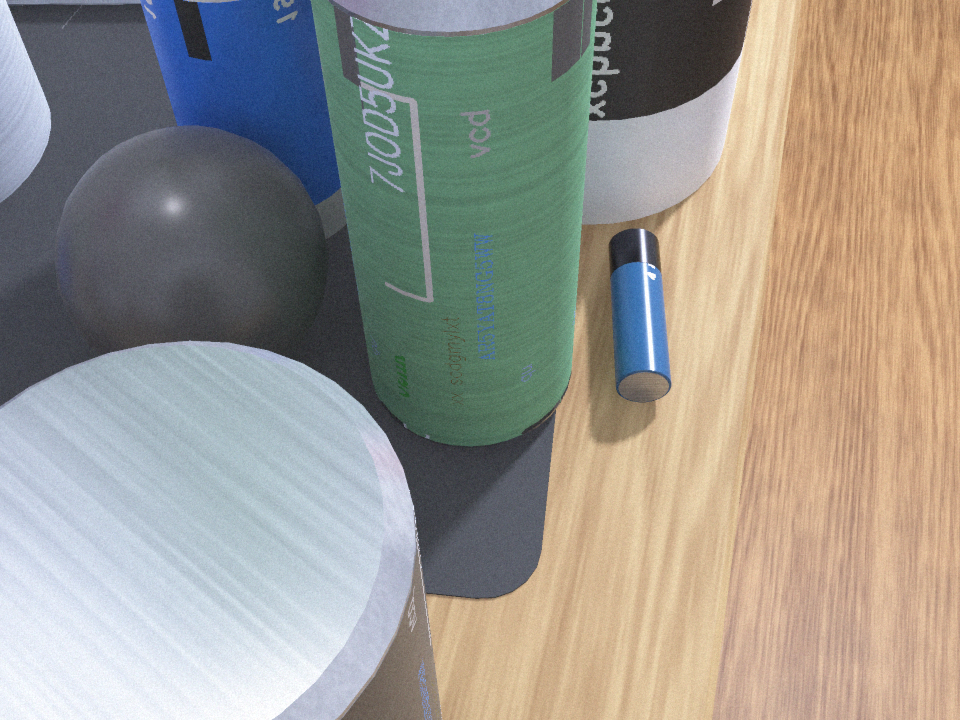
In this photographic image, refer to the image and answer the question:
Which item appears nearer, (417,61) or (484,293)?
(417,61)

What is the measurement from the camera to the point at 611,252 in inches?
12.72

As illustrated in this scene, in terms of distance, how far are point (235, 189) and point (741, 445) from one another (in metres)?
0.141

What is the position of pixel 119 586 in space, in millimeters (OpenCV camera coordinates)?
(-48, 30, 154)

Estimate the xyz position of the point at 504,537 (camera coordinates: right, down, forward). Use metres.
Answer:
(0.006, 0.043, 0.280)

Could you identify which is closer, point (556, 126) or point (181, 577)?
point (181, 577)

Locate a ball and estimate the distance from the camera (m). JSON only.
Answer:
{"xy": [191, 245], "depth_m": 0.259}

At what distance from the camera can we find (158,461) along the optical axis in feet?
0.542

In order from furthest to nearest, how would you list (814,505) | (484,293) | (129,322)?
(814,505) > (129,322) > (484,293)

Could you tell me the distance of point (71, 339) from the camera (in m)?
0.320

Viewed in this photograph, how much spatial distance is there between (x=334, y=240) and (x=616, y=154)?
86 mm

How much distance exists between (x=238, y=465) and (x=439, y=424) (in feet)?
0.401

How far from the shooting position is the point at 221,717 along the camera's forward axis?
14.2cm

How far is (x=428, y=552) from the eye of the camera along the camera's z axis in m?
0.278

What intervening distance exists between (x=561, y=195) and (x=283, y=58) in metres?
0.094

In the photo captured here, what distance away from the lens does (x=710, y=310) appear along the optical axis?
32.2cm

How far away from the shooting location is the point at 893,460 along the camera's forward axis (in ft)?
3.949

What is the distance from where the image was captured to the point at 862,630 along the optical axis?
1.091 metres
